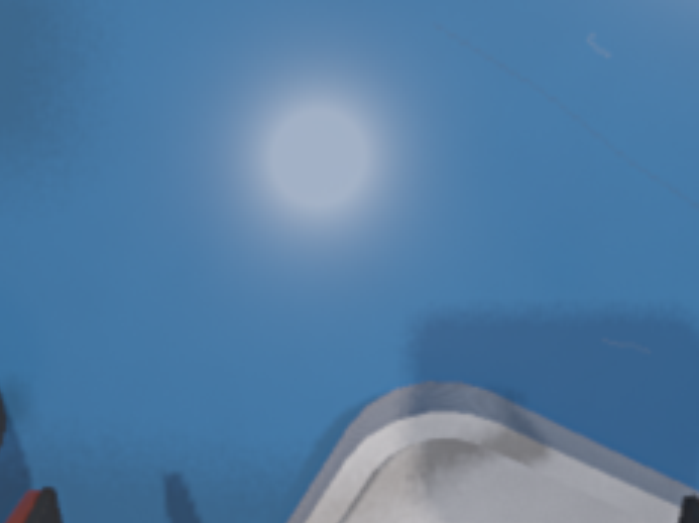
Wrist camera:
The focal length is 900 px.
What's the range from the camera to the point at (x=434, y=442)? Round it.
~0.19 m.

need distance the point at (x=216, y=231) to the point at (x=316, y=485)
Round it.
~0.06 m.

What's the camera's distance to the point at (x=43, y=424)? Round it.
~0.19 m.

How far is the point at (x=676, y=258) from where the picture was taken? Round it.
~0.17 m.

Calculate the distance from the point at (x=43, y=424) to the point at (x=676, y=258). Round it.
~0.14 m.

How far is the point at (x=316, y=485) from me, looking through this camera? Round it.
~0.19 m.

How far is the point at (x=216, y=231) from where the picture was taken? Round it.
~0.17 m.

